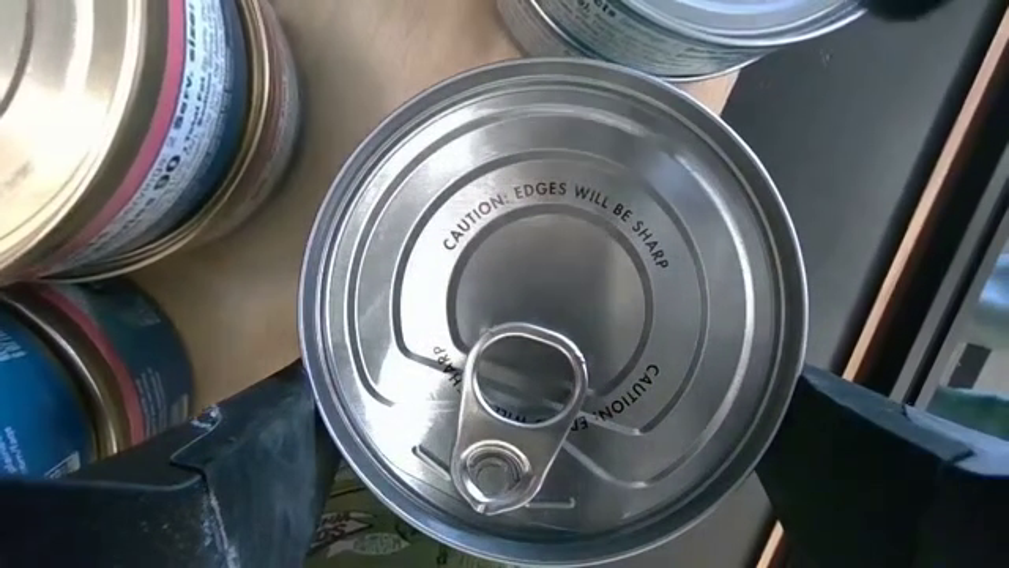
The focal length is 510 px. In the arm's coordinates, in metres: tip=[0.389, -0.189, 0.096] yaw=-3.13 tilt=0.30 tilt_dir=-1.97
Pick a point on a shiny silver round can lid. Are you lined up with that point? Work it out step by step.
Shiny silver round can lid: at (551, 308)
Going straight down, the gripper lands at: (551, 371)
Offset right in the picture ~ -0.004 m
Offset up in the picture ~ 0.016 m
Picture right, in the arm's axes = (cos(yaw), sin(yaw)) = (cos(-3.13), sin(-3.13)) = (-1.000, -0.012)
Picture up, in the arm's axes = (-sin(yaw), cos(yaw)) = (0.012, -1.000)
Move = offset right * picture right + offset up * picture up = -0.004 * (-1.000, -0.012) + 0.016 * (0.012, -1.000) = (0.004, -0.016) m
Target = tip + move = (0.389, -0.189) + (0.004, -0.016) = (0.393, -0.205) m
Distance to move = sqrt(0.004**2 + (-0.016)**2) = 0.016 m
Lined up (within 0.02 m)? 0.016 < 0.02, so yes
